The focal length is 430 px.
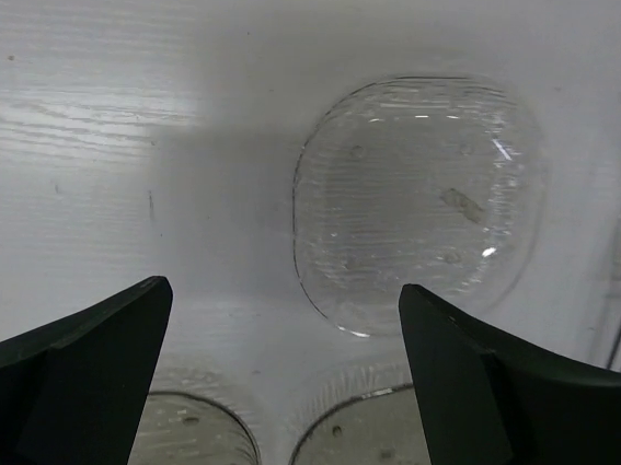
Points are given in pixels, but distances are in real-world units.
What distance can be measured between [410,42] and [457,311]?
6.27 inches

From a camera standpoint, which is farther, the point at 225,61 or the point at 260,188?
the point at 260,188

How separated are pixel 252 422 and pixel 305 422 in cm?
3.4

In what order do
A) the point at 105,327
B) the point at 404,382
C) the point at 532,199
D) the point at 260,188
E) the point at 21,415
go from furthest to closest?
the point at 404,382 → the point at 532,199 → the point at 260,188 → the point at 105,327 → the point at 21,415

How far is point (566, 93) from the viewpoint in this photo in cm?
24.6

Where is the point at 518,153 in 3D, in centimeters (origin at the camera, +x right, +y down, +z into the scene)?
(12.0, -4.5, 25.1)

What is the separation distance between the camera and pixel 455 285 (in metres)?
0.27

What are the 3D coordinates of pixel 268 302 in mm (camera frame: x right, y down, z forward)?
(-24, 40, 247)

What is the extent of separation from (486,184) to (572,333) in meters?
0.13

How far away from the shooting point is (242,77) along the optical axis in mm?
210

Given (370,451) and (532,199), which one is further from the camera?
(370,451)

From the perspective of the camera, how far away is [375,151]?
0.766 feet

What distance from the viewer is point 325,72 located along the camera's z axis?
21.7 centimetres

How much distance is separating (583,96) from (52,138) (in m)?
0.28

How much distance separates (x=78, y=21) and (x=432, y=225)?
0.678ft

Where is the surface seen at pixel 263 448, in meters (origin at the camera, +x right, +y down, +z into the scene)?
(-0.031, 0.141, 0.276)

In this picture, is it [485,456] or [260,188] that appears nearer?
[485,456]

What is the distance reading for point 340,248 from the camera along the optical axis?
24.6 cm

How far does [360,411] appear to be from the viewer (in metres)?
0.28

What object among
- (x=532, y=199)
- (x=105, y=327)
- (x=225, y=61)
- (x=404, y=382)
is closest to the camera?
(x=105, y=327)

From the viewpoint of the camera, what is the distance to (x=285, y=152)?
0.736ft

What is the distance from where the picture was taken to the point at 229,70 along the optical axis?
8.18 inches

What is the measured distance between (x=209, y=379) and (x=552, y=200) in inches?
9.21
